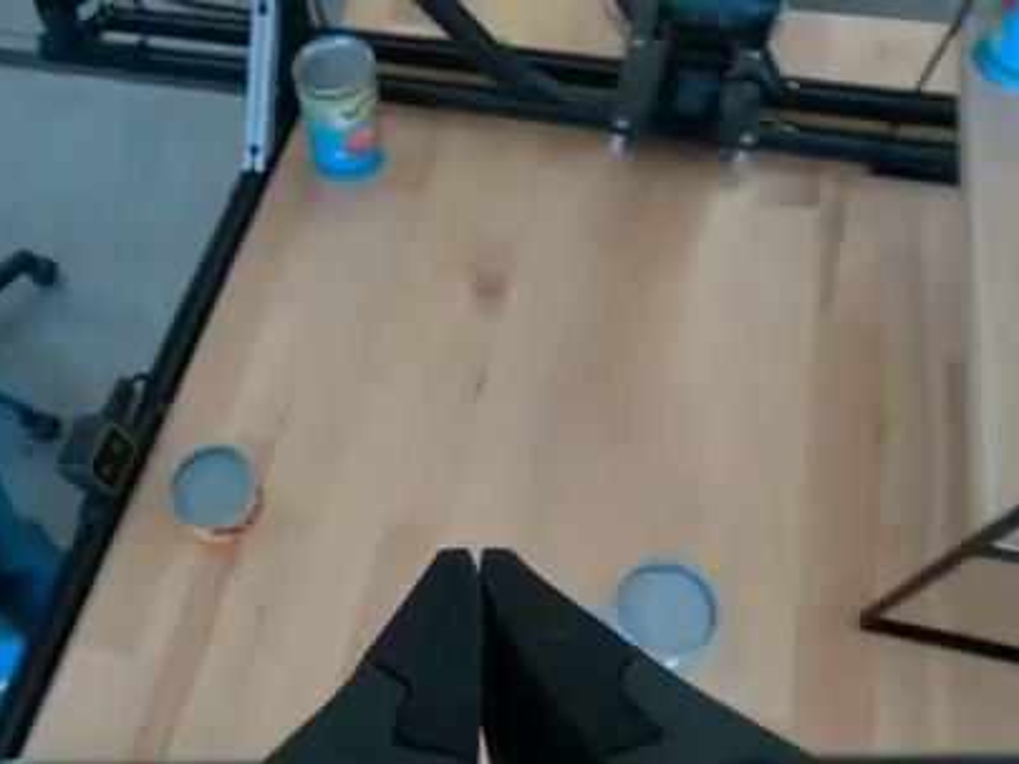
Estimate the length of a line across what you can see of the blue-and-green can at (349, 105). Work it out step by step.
Actual size ≈ 6.1 cm
Endpoints: (304, 110), (377, 103)
Size in pixels = √((377 − 304)² + (110 − 103)²) = 73 px
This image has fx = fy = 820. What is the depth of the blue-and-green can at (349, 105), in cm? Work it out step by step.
Distance from the camera = focal length × actual size ÷ size in pixels = 820 × 6.1 ÷ 73 = 68.5 cm
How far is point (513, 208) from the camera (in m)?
0.710
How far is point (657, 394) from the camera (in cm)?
61.5
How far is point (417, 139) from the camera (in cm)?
75.7
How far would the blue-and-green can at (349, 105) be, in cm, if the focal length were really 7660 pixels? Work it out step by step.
Distance from the camera = focal length × actual size ÷ size in pixels = 7660 × 6.1 ÷ 73 = 640.1 cm
